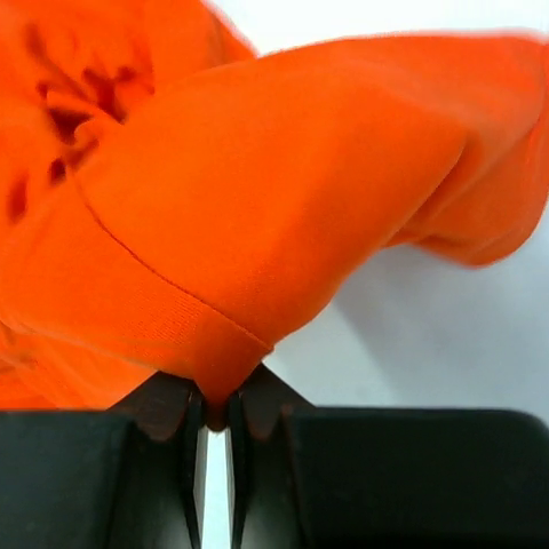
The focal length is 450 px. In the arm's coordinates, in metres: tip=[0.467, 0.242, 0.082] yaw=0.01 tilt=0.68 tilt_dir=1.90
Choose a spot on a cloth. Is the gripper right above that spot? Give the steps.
Cloth: at (108, 199)
Where the gripper would land: (255, 285)
Gap right in the image: about -0.029 m
Gap up in the image: about 0.045 m
Image right, in the arm's axes = (cos(yaw), sin(yaw)) = (cos(0.01), sin(0.01)) = (1.000, 0.010)
Image up, in the arm's axes = (-sin(yaw), cos(yaw)) = (-0.010, 1.000)
Move = gap right * image right + gap up * image up = -0.029 * (1.000, 0.010) + 0.045 * (-0.010, 1.000) = (-0.029, 0.045) m
Target = tip + move = (0.467, 0.242) + (-0.029, 0.045) = (0.438, 0.287) m
Distance to move = sqrt((-0.029)^2 + 0.045^2) = 0.054 m
Lined up (within 0.02 m)? 0.054 >= 0.02, so no
